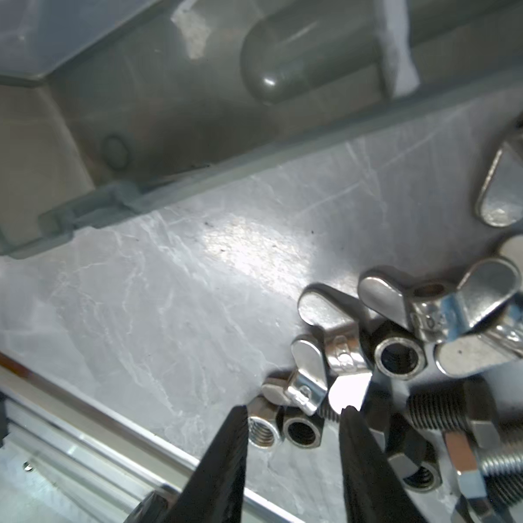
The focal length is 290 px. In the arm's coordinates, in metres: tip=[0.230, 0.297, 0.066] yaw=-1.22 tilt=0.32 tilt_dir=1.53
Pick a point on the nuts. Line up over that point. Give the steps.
Nuts: pixel (264, 428)
Going straight down, the gripper lands at: (315, 347)
Offset right in the picture ≈ -0.029 m
Offset up in the picture ≈ -0.059 m
Picture right, in the arm's axes = (cos(yaw), sin(yaw)) = (cos(-1.22), sin(-1.22)) = (0.344, -0.939)
Picture up, in the arm's axes = (-sin(yaw), cos(yaw)) = (0.939, 0.344)
Move = offset right × picture right + offset up × picture up = -0.029 × (0.344, -0.939) + (-0.059) × (0.939, 0.344) = (-0.065, 0.007) m
Goal = tip + move = (0.230, 0.297) + (-0.065, 0.007) = (0.165, 0.304) m
Length of the move = √((-0.065)² + 0.007²) = 0.065 m
Already lined up (within 0.02 m)? 0.065 ≥ 0.02, so no
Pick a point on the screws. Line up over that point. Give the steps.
Screws: pixel (517, 446)
Going straight down, the gripper lands at: (315, 347)
Offset right in the picture ≈ 0.082 m
Offset up in the picture ≈ -0.028 m
Picture right, in the arm's axes = (cos(yaw), sin(yaw)) = (cos(-1.22), sin(-1.22)) = (0.344, -0.939)
Picture up, in the arm's axes = (-sin(yaw), cos(yaw)) = (0.939, 0.344)
Move = offset right × picture right + offset up × picture up = 0.082 × (0.344, -0.939) + (-0.028) × (0.939, 0.344) = (0.002, -0.087) m
Goal = tip + move = (0.230, 0.297) + (0.002, -0.087) = (0.232, 0.210) m
Length of the move = √(0.002² + (-0.087)²) = 0.087 m
Already lined up (within 0.02 m)? 0.087 ≥ 0.02, so no
